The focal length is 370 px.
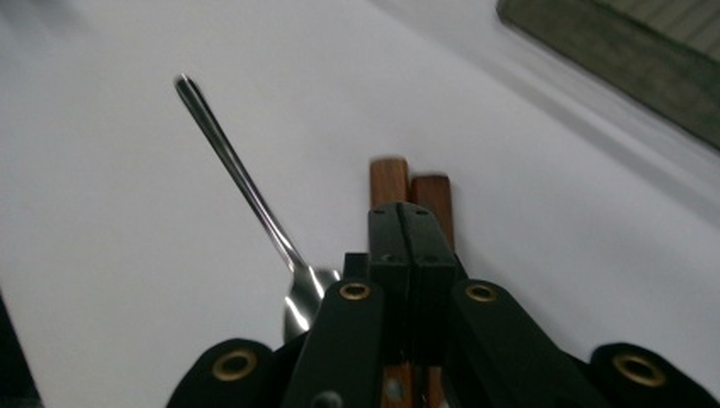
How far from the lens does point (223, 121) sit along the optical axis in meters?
0.19

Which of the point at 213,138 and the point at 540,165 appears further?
the point at 213,138

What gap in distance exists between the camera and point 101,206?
176mm

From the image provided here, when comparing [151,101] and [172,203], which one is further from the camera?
[151,101]

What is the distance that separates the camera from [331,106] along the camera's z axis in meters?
0.18

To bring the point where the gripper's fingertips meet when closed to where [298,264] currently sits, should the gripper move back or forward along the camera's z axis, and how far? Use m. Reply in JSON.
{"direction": "forward", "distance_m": 0.039}

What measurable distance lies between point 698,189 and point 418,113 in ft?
0.38

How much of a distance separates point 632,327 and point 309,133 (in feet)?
0.49

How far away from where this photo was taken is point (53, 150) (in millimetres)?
196

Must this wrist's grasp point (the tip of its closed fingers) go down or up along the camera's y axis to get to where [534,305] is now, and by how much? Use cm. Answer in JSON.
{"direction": "down", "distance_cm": 2.8}

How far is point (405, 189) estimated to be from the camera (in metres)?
0.15

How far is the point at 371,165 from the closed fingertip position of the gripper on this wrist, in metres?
0.05

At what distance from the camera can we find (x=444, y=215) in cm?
14.2

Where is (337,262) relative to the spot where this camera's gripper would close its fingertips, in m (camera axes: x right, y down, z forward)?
(-0.018, 0.015, 0.037)

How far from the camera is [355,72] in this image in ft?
0.63

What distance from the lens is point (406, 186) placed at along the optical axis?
0.15 metres

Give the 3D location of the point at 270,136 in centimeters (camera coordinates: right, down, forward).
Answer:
(-4.3, -3.4, 18.1)

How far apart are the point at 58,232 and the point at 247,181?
0.306 ft

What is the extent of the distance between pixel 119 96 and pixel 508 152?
211 millimetres

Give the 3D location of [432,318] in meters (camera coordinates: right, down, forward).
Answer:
(0.016, 0.024, 0.079)

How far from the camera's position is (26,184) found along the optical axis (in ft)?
0.62

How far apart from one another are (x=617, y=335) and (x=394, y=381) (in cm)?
8.6

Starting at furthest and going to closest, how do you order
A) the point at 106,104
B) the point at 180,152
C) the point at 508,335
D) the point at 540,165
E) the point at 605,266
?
the point at 106,104
the point at 180,152
the point at 540,165
the point at 605,266
the point at 508,335

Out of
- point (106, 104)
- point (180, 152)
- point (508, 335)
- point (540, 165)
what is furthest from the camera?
point (106, 104)

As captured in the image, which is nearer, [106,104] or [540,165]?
[540,165]

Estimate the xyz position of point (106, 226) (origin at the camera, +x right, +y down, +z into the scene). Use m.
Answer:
(-0.118, 0.010, 0.171)

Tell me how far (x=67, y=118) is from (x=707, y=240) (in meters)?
0.31
